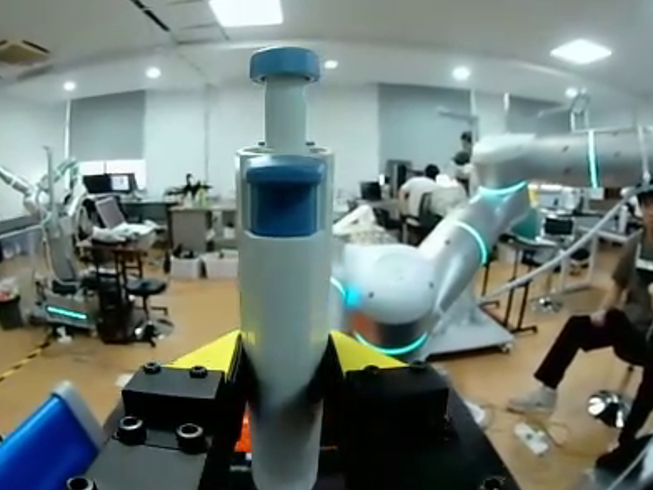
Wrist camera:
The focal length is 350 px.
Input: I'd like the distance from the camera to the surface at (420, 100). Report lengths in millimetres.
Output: Roughly 5237 millimetres from the viewpoint.
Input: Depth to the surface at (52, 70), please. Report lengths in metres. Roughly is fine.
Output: I'd estimate 2.91 metres.
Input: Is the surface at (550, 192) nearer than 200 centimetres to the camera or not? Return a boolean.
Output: false
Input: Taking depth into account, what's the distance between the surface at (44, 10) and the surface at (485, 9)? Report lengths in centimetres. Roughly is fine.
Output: 379 centimetres or so.
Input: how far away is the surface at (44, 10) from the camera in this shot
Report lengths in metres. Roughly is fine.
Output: Approximately 1.68 metres.
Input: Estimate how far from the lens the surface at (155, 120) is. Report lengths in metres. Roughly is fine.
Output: Close to 4.85 metres.
